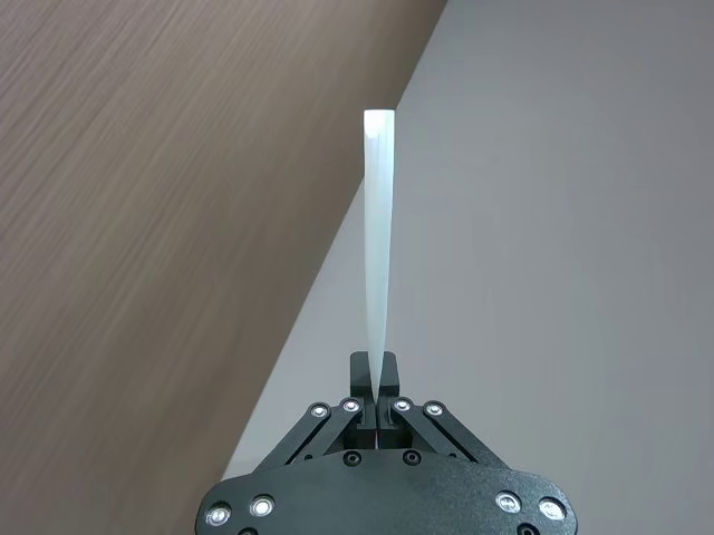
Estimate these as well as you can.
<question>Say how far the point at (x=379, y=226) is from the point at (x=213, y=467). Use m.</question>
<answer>Just about 0.666 metres.</answer>
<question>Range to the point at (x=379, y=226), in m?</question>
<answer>Looks like 0.145 metres.</answer>
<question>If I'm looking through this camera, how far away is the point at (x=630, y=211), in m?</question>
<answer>Looks like 0.748 metres.</answer>
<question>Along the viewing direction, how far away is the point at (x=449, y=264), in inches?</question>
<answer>Close to 31.0 inches.</answer>
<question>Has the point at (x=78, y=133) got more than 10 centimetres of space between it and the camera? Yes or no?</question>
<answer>Yes</answer>
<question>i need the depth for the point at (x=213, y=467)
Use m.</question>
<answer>Roughly 0.680 metres.</answer>
